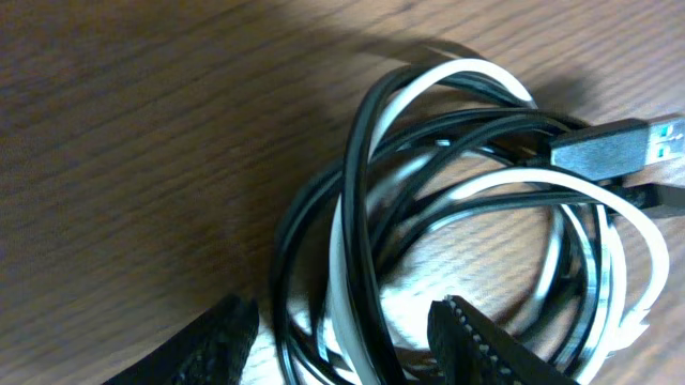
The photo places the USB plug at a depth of 9.0 centimeters.
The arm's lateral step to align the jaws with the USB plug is 7.1 centimeters to the right.
